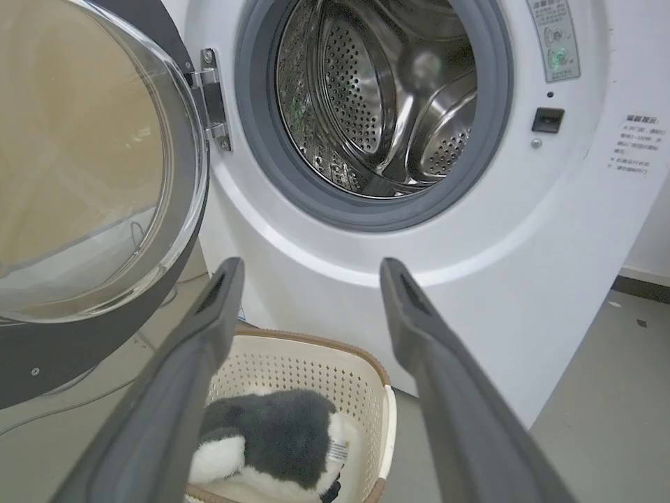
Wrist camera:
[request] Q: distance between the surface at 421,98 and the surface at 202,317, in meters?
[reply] 0.734 meters
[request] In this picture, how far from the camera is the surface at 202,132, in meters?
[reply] 0.468 meters
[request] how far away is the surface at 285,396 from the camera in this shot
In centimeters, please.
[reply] 48.0 centimeters
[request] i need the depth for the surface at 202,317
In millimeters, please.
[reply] 84 millimeters
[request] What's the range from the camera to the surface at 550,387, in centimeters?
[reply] 45.2 centimeters
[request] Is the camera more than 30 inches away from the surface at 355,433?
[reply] no
